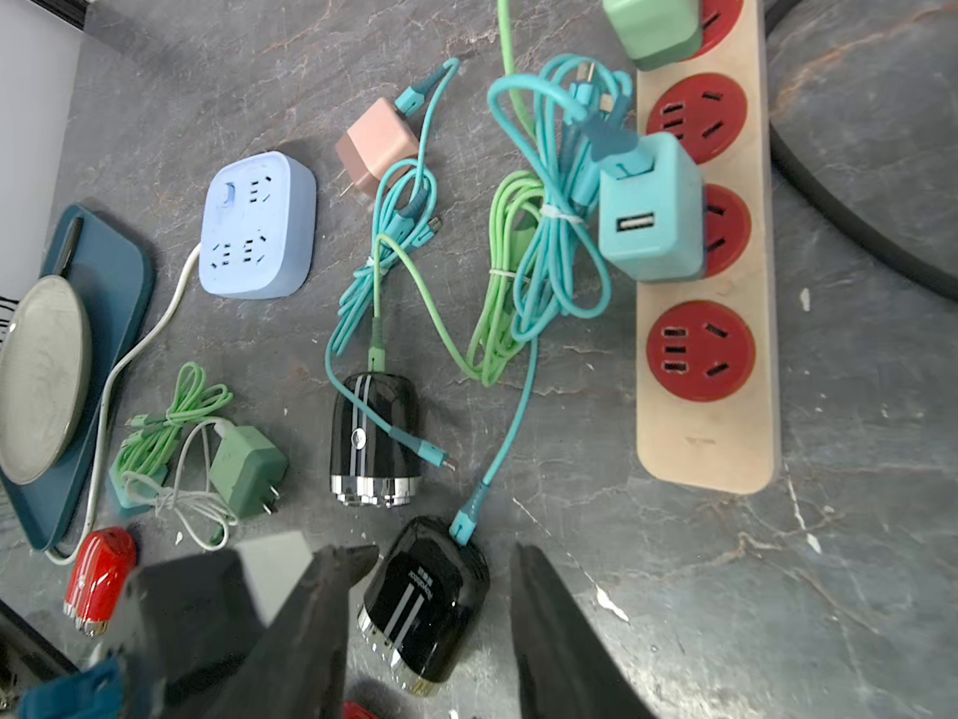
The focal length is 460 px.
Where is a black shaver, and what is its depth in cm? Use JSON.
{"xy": [371, 465], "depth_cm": 24.8}
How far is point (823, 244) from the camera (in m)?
0.190
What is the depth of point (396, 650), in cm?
22.5
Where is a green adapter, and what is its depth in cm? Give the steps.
Pixel: (249, 465)
Endpoints: (219, 445), (274, 499)
Size in the image = √((274 − 219)² + (499 − 445)²) = 77 px
True size ≈ 5.2 cm
Depth = focal length × true size ÷ size in the image = 460 × 5.2 ÷ 77 = 31.1 cm
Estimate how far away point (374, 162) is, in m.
0.289
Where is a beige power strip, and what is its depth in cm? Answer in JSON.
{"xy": [711, 445], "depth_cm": 17.2}
